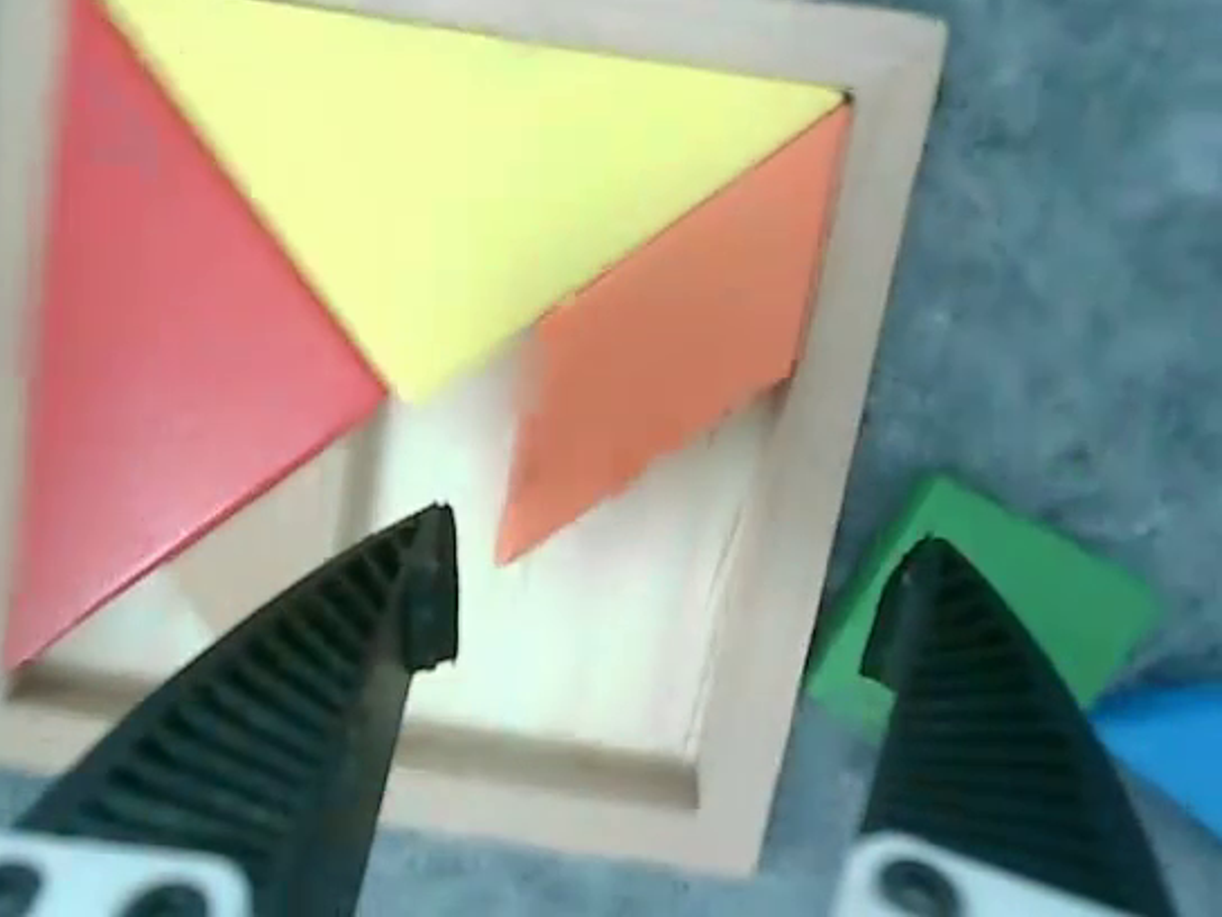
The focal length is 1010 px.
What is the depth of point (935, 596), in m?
0.109
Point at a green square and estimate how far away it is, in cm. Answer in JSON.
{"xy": [1056, 596], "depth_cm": 14.0}
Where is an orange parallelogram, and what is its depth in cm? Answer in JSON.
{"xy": [675, 353], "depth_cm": 13.5}
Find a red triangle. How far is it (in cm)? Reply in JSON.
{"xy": [165, 331], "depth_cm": 13.6}
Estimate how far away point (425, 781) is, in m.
0.148
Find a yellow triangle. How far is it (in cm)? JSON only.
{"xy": [457, 174], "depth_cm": 13.2}
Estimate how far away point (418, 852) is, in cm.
15.8
